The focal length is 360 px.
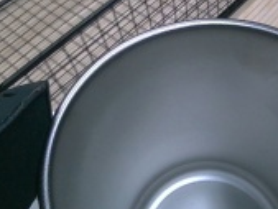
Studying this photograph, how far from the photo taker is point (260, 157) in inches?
4.47

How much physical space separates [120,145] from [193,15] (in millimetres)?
258

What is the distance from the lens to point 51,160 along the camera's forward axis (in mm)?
91

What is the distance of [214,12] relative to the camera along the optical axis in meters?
0.336

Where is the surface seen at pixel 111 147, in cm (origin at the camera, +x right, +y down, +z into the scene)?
(-0.8, 1.2, 10.6)

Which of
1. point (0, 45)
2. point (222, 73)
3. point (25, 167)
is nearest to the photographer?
point (25, 167)

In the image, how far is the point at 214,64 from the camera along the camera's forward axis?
10.4 cm

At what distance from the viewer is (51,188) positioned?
3.48 inches

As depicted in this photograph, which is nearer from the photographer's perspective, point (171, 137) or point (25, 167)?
point (25, 167)

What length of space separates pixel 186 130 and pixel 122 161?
2.4 cm

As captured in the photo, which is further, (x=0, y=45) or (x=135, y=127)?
(x=0, y=45)

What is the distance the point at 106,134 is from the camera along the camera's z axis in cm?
10.4

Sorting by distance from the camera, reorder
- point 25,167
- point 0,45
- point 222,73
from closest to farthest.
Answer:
point 25,167
point 222,73
point 0,45

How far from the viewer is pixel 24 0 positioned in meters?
0.398

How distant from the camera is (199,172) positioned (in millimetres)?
124

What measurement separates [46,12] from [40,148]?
1.036 ft

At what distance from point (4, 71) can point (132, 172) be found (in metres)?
0.258

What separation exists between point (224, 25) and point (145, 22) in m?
0.252

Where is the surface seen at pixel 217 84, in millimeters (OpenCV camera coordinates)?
(25, -6, 108)

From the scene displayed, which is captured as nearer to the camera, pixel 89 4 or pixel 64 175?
pixel 64 175

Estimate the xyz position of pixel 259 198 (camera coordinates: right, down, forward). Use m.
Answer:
(0.040, 0.031, 0.116)

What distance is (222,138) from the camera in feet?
0.388

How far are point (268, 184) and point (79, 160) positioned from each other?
6.1 cm
